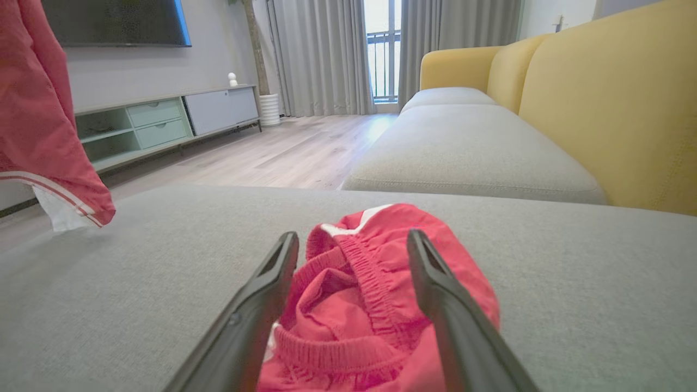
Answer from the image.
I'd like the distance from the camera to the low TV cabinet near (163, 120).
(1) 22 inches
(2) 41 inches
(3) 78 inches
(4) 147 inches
3
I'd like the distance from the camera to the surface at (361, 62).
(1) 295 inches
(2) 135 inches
2
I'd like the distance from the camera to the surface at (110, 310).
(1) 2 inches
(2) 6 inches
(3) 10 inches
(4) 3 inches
3
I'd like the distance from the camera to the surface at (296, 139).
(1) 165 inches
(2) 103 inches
2
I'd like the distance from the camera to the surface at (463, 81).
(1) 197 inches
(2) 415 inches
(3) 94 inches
3
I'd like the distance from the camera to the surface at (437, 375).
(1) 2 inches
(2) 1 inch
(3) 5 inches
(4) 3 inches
3
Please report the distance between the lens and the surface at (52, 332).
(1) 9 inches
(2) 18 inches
1
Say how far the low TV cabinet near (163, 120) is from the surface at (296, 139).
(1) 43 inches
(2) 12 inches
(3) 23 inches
1
